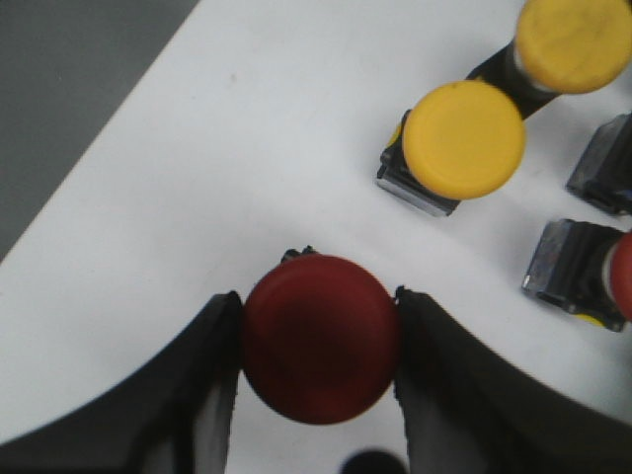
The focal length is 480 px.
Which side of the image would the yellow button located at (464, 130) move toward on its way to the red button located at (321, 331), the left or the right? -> Left.
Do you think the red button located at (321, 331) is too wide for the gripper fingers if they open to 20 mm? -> Yep.
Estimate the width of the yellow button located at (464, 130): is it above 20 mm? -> Yep.
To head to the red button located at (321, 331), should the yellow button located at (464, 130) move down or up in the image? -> Down.
